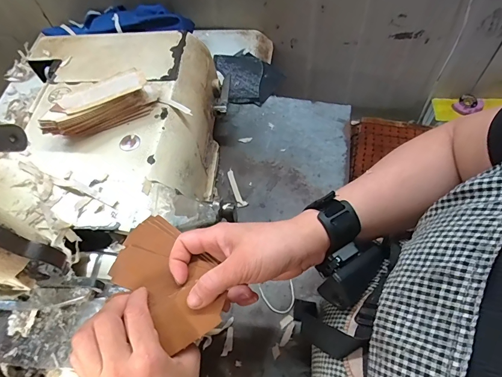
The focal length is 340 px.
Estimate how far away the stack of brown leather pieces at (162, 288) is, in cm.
31.9
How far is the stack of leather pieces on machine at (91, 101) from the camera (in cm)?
41.7
